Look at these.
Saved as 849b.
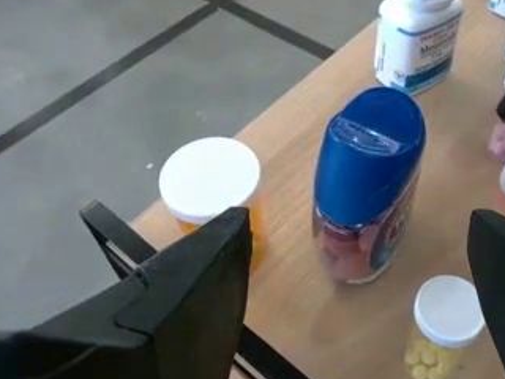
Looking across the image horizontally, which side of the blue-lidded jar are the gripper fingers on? Left.
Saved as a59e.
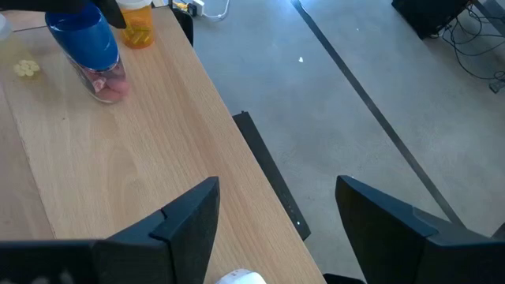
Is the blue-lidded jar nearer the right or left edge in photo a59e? Left.
